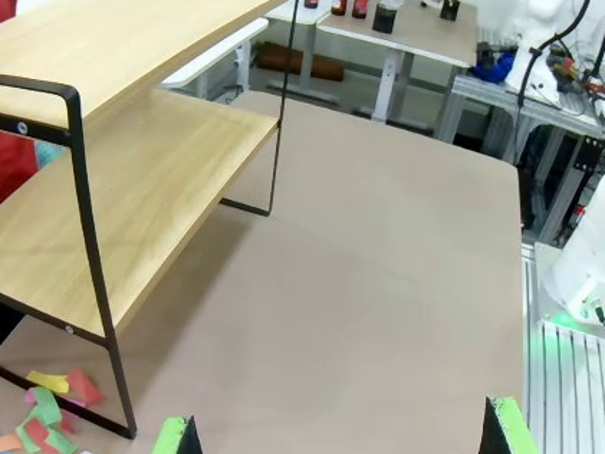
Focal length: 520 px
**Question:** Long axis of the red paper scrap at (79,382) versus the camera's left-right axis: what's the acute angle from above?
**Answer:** 40 deg.

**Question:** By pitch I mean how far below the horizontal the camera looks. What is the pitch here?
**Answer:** 38 deg.

